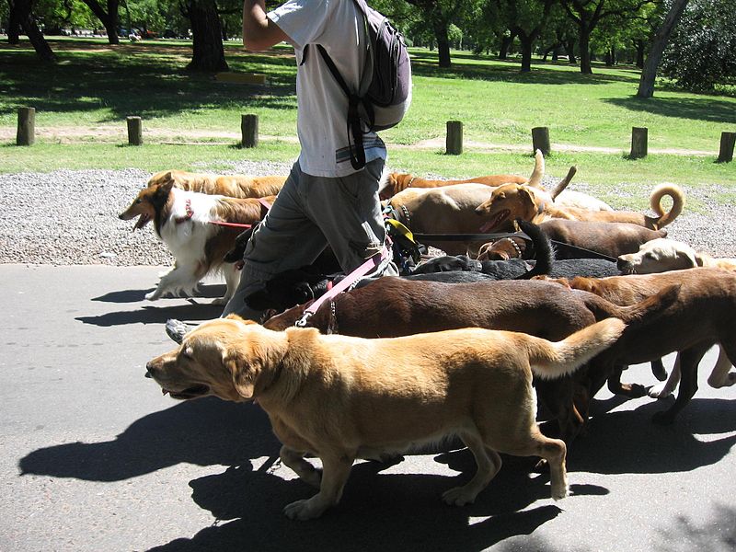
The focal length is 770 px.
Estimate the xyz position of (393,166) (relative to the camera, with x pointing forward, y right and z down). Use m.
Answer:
(15.86, 0.52, -2.26)

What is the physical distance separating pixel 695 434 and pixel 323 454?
9.23 feet

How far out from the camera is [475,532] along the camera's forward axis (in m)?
4.11

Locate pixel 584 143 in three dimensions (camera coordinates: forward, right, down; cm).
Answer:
(2216, 627, -382)

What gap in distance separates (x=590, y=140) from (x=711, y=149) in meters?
3.42

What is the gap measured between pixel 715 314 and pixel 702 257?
4.81 ft

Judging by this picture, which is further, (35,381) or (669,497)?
(35,381)

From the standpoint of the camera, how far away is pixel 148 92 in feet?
92.4

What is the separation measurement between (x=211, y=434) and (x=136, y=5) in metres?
64.3

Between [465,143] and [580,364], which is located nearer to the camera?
[580,364]

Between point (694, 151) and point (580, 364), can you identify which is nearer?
point (580, 364)

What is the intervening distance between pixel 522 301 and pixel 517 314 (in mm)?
92

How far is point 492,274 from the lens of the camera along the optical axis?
226 inches

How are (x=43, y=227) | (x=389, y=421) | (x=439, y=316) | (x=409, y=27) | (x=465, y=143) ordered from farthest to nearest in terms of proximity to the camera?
(x=409, y=27) > (x=465, y=143) > (x=43, y=227) > (x=439, y=316) > (x=389, y=421)

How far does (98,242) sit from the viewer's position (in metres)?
10.2

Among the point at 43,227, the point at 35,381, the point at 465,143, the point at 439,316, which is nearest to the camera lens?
the point at 439,316

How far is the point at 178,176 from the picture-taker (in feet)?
29.5

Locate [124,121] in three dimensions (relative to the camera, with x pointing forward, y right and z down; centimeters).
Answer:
(2216, -704, -446)

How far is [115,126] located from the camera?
70.4 feet

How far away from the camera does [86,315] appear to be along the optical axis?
298 inches

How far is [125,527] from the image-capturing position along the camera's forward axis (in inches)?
160

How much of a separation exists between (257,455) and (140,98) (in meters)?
23.9

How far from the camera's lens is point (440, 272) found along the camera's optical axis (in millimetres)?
5578
